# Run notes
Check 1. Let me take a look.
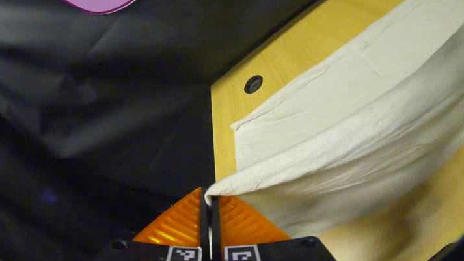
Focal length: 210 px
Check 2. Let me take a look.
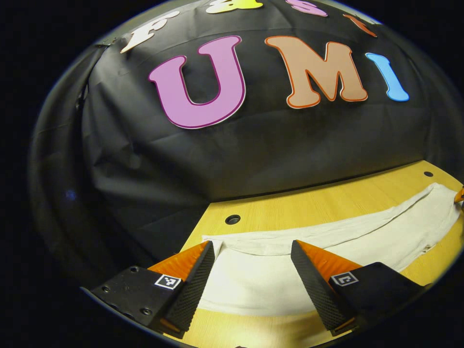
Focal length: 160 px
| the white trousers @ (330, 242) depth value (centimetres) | 26 |
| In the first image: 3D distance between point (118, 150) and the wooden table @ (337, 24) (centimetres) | 78 |
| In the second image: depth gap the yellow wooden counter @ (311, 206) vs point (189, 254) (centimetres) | 31 |
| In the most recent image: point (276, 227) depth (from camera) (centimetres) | 39 |
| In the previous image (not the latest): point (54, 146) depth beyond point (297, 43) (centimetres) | 12 |
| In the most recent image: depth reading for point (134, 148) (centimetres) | 49 |
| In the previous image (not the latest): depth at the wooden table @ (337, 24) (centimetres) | 36 |
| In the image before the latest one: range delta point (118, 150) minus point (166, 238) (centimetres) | 57 |
